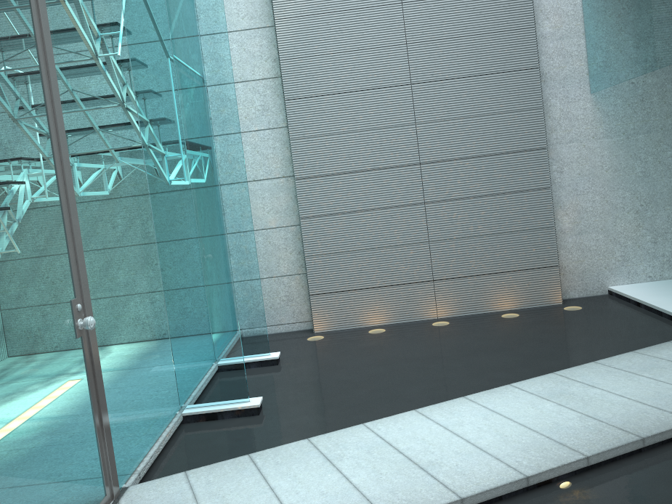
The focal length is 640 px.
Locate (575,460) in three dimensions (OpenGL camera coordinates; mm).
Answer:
(870, -759, -2375)

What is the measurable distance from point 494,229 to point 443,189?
51cm

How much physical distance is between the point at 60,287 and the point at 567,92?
14.0 feet

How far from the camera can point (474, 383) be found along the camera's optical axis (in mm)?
3521

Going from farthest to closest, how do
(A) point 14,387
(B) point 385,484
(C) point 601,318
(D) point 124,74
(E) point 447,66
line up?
(E) point 447,66
(C) point 601,318
(D) point 124,74
(B) point 385,484
(A) point 14,387

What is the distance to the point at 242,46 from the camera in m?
5.13

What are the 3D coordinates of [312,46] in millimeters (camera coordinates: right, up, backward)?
(-181, 1595, -4953)

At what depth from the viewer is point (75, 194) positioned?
2463 millimetres

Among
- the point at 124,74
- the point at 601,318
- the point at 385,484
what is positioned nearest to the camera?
the point at 385,484

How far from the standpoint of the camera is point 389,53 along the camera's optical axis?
4.95m

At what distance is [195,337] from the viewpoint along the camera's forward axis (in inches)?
136

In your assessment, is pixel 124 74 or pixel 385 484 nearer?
pixel 385 484

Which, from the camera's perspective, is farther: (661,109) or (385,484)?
(661,109)

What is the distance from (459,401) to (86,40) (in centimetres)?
236

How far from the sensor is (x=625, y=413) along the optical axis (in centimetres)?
274

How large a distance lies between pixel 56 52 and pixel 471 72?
3358mm

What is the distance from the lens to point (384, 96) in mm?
4979

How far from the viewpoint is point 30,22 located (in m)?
2.26

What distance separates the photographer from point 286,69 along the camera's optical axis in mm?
4977

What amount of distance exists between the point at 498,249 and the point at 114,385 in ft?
10.9

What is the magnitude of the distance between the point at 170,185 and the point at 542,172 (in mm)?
2992

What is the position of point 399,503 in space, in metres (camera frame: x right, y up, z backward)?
(0.22, -0.86, -2.22)
